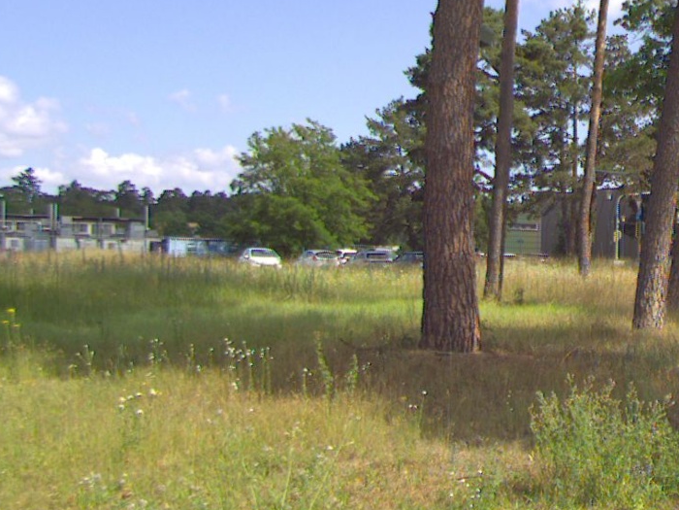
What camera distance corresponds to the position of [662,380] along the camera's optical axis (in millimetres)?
8440

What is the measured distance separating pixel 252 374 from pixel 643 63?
1719 inches

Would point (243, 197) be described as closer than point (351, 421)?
No

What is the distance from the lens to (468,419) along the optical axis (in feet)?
23.4

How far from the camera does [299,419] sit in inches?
275

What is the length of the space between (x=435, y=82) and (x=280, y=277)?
1562 centimetres

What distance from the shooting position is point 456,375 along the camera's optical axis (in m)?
9.37

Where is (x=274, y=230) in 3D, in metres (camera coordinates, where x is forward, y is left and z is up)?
(67.65, 4.04, 1.59)

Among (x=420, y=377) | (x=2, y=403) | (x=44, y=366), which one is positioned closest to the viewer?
(x=2, y=403)

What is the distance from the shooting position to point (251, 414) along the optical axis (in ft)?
24.5

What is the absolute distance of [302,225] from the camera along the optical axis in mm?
71631

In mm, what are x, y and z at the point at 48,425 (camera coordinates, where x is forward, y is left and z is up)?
(7376, 1952, -1146)

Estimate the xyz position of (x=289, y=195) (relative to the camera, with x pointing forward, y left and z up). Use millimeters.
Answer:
(66402, 3040, 3767)

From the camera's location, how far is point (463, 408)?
295 inches

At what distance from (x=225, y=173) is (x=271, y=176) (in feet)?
21.3

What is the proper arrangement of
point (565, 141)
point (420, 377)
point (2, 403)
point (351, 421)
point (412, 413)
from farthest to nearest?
point (565, 141), point (420, 377), point (2, 403), point (412, 413), point (351, 421)

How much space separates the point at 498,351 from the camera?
11075 mm

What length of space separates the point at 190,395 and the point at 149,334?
6017 millimetres

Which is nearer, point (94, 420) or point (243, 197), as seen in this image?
point (94, 420)

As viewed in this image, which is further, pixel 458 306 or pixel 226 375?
pixel 458 306

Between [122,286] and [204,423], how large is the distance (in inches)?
602

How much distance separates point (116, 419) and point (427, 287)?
5.16m

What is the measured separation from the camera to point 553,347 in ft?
35.9
